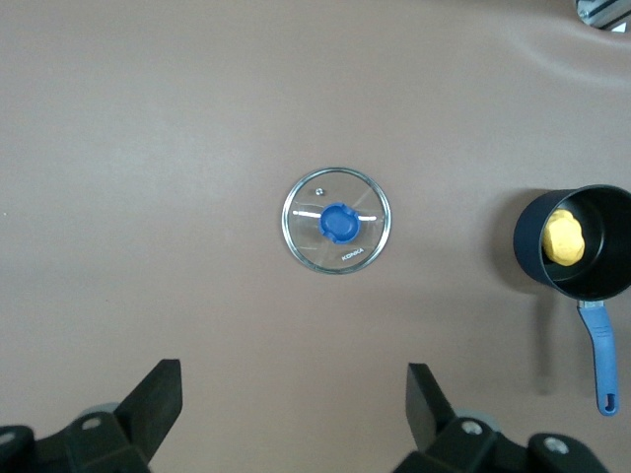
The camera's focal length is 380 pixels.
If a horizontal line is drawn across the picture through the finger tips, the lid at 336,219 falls above it.
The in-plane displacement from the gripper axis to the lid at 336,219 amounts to 3.6cm right and 5.9cm up.
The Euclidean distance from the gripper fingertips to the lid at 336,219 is 39.9cm.
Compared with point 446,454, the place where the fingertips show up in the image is higher.
